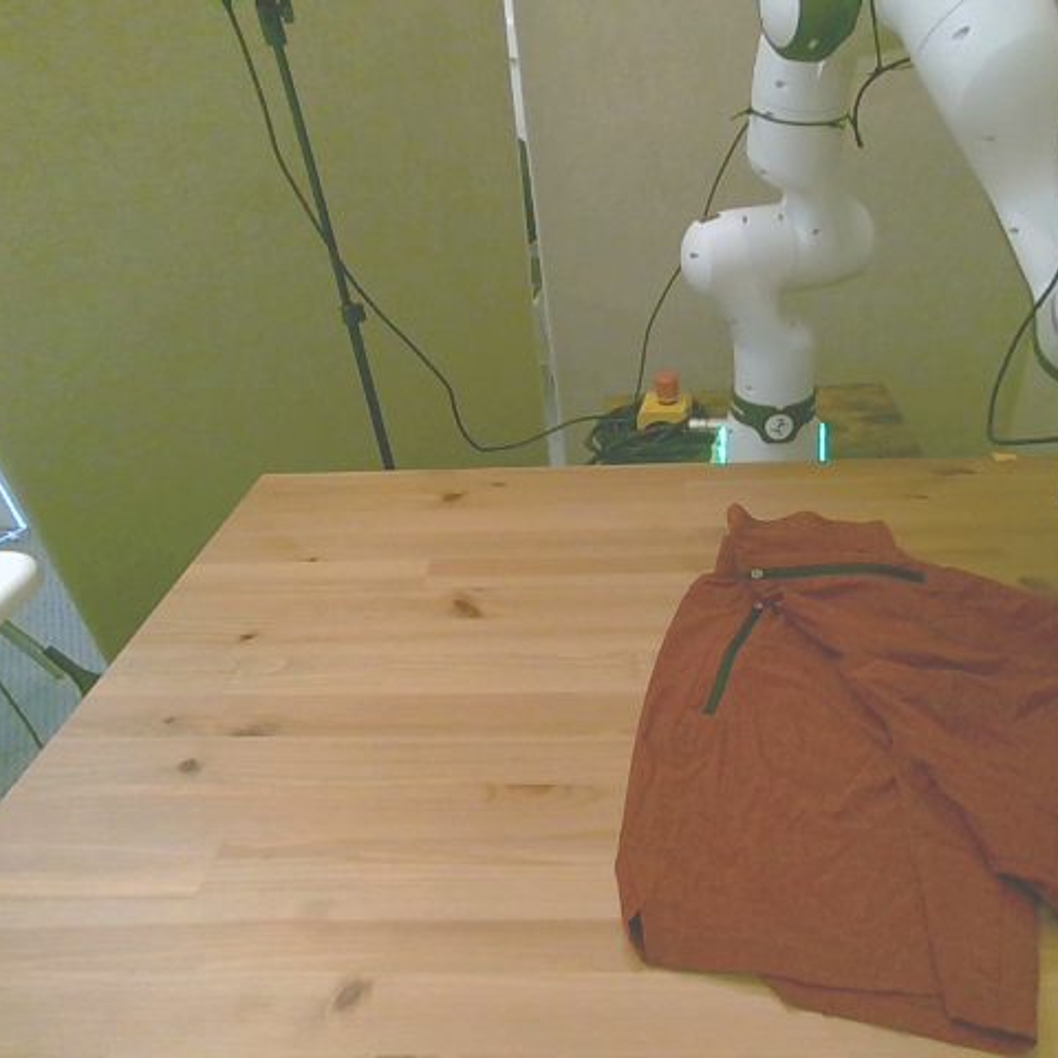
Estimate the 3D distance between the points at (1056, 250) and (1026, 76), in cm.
15.3
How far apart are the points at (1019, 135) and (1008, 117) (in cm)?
2.5
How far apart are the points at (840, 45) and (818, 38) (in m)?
0.032
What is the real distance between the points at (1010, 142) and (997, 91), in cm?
5.4
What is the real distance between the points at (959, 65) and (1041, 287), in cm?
20.4
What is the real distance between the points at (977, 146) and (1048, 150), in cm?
6.3
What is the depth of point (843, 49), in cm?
81.0
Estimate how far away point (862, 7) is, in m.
0.757
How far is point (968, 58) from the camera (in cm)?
67.5
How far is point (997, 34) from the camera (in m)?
0.661
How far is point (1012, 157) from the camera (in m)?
0.736
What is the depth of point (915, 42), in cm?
71.6
